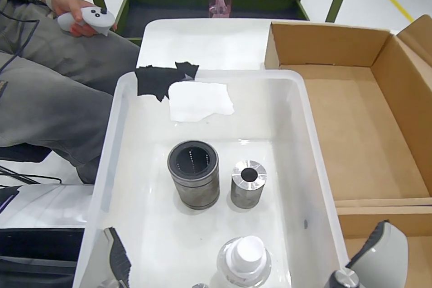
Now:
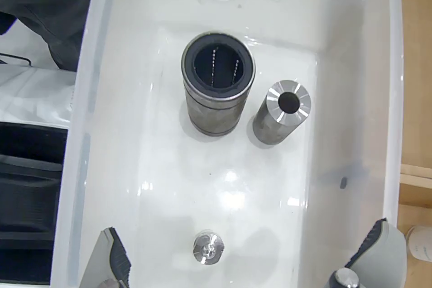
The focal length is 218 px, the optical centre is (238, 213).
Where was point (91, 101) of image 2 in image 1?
[105, 193]
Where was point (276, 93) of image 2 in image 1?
[239, 170]
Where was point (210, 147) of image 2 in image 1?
[199, 218]
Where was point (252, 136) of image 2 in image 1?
[231, 205]
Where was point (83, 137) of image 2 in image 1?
[99, 215]
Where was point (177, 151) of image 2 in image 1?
[173, 225]
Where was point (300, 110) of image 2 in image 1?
[258, 178]
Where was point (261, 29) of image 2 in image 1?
[226, 133]
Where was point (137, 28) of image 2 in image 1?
[140, 147]
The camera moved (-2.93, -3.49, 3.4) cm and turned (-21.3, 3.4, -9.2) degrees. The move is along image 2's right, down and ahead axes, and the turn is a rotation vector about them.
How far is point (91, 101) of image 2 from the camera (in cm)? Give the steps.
Match in image 1: (105, 193)
Lens distortion: too large to triangulate
Estimated depth: about 11.4 cm
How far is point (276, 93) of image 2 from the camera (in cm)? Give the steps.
Match in image 1: (239, 170)
Lens distortion: small
With the camera's turn undone = (239, 170) rotated by (21.3, -3.4, 9.2) degrees = (240, 74)
Parallax in x = 240 - 276 = -36 px
Pixels from centre = 240 - 238 = 2 px
Depth = (focal length * move right - pixels from centre * move ahead) / parallax = (218 * (-2.93) - 2 * 3.4) / (-36) = (-638.74 - 6.8) / (-36) = -645.54 / (-36) = 17.9 cm
